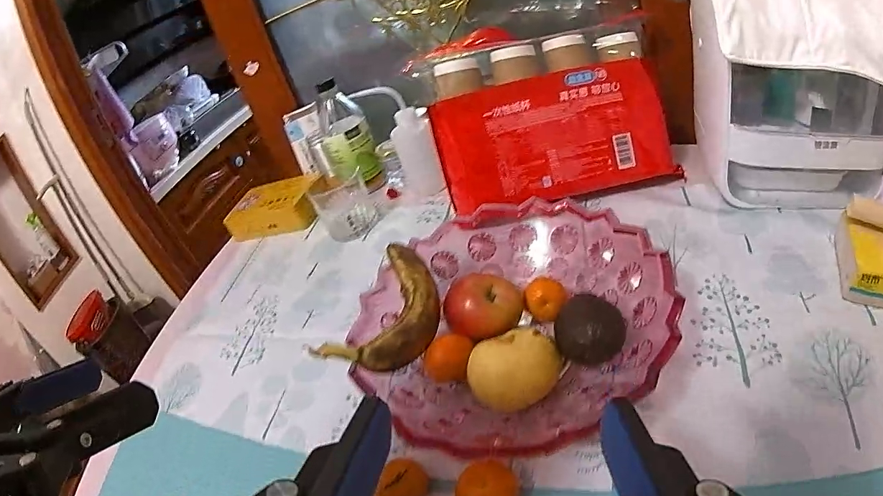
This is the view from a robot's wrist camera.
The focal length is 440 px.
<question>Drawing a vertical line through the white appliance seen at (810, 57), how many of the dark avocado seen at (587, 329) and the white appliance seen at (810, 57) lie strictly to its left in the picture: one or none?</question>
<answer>One</answer>
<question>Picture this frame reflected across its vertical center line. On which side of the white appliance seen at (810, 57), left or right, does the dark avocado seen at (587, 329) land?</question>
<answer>Right</answer>
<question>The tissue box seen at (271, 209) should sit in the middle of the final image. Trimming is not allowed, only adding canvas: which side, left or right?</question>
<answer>Left</answer>
